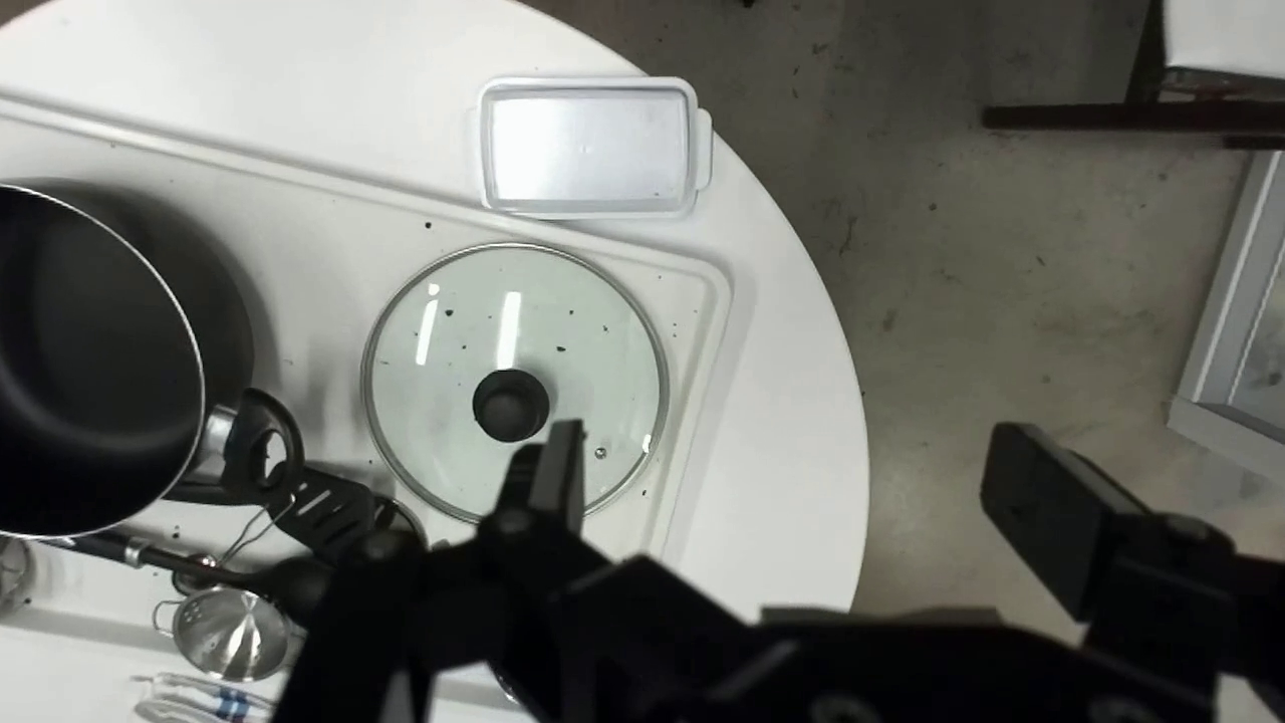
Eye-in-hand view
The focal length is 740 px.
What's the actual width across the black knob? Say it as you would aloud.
five centimetres
